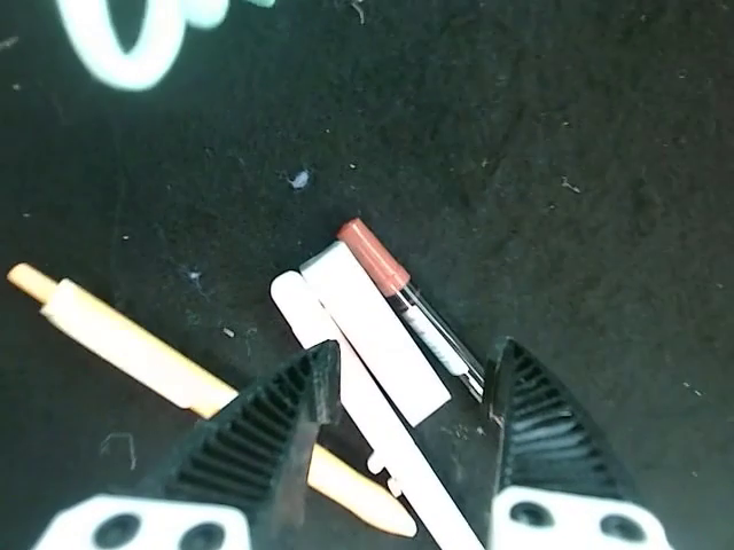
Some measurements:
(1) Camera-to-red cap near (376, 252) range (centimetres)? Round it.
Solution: roughly 17 cm
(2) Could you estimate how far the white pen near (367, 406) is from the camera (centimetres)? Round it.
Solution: roughly 17 cm
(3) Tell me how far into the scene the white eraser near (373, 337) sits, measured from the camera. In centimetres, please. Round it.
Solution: roughly 17 cm
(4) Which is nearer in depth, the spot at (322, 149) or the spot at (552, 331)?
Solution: the spot at (322, 149)
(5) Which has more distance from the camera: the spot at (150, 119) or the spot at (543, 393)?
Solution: the spot at (150, 119)
